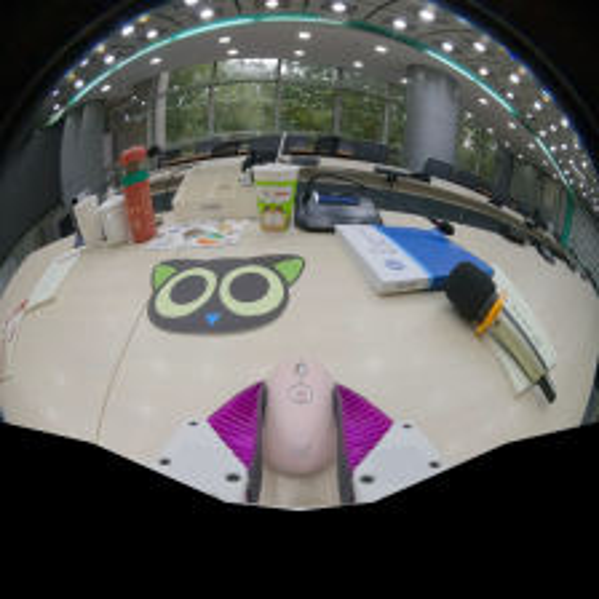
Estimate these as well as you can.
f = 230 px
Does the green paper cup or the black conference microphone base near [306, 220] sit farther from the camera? the black conference microphone base
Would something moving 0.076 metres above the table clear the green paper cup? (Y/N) N
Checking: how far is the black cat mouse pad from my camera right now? 0.297 metres
